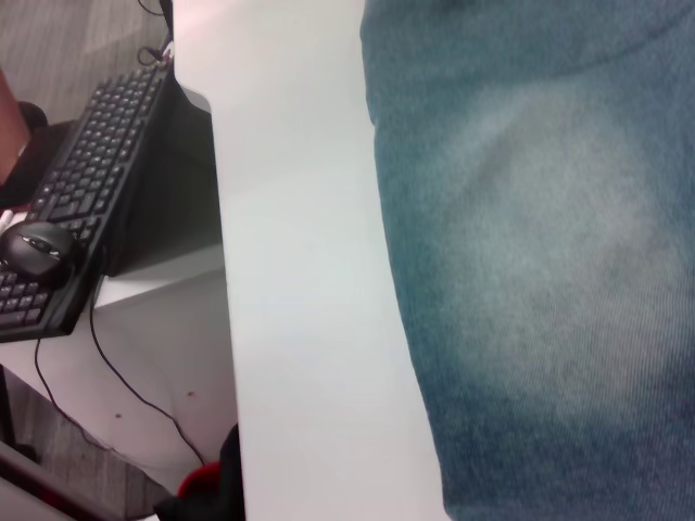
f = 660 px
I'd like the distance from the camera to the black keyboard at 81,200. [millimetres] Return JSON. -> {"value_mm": 695}
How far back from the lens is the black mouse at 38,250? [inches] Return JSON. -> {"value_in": 25.9}
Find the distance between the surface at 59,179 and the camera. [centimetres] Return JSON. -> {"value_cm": 73.1}
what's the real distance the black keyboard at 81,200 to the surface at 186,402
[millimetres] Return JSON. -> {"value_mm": 273}
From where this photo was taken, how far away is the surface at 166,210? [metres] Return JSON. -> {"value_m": 0.719}
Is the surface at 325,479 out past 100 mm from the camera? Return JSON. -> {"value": true}
